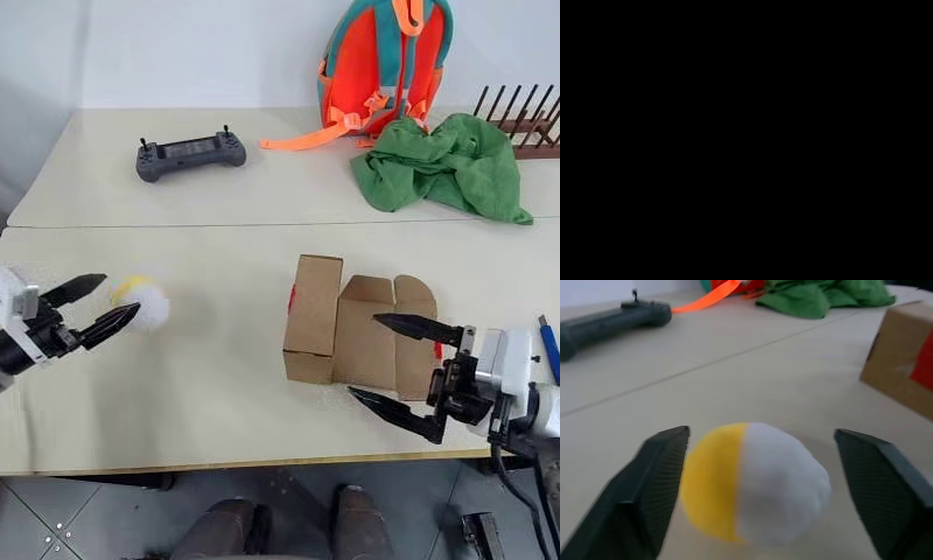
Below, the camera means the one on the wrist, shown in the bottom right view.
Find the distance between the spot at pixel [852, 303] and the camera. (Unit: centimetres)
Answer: 51.0
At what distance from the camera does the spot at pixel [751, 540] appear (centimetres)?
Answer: 10.5
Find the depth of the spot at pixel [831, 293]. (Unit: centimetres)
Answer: 50.2
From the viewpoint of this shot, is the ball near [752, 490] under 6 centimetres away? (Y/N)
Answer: N
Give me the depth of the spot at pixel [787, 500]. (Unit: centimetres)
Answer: 10.5
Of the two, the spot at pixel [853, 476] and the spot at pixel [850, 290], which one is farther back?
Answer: spot at pixel [850, 290]
